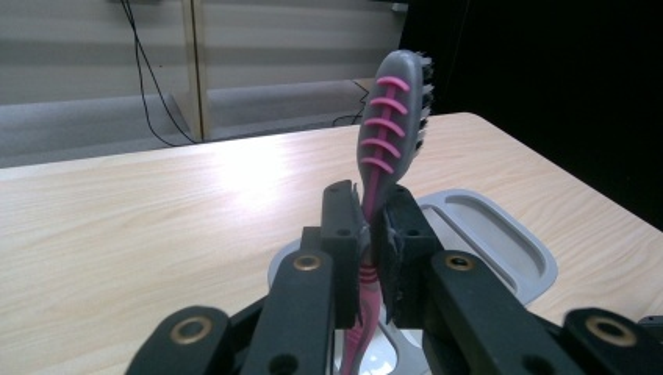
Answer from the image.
[INFO] the pink toothbrush at x=388, y=133 distance to camera: 8.6 cm
[INFO] measured depth of the point at x=17, y=196: 30.1 cm
[INFO] est. distance the point at x=282, y=113 to the point at x=222, y=132: 33.5 cm
[INFO] the point at x=100, y=125 range from camera: 145.1 cm
[INFO] distance between the pink toothbrush at x=388, y=133 and the point at x=132, y=28: 136.9 cm
[INFO] camera-to-point at x=132, y=28 distance: 114.3 cm
[INFO] estimated depth of the point at x=282, y=113: 180.0 cm
